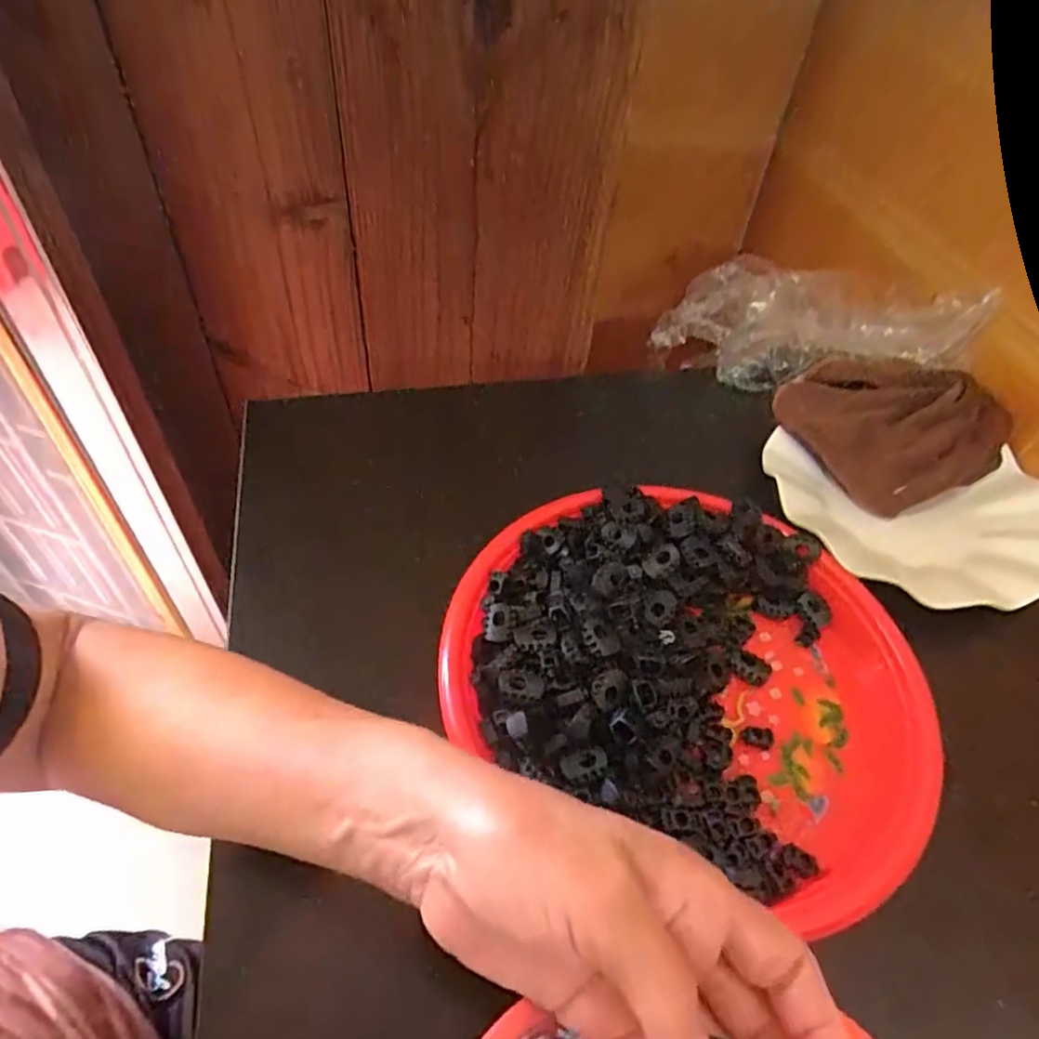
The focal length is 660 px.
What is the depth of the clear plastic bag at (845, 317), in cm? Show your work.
Opposite edges: (662, 314), (965, 361)
Physical size: about 24.2 cm
Size in the image = sqrt((965 - 662)^2 + (361 - 314)^2) = 307 px
Depth = focal length * physical size / size in the image = 660 * 24.2 / 307 = 52.0 cm
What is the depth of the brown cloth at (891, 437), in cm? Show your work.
Opposite edges: (774, 419), (1011, 419)
Physical size: about 16.3 cm
Size in the image = 1011 - 774 = 237 px
Depth = focal length * physical size / size in the image = 660 * 16.3 / 237 = 45.4 cm
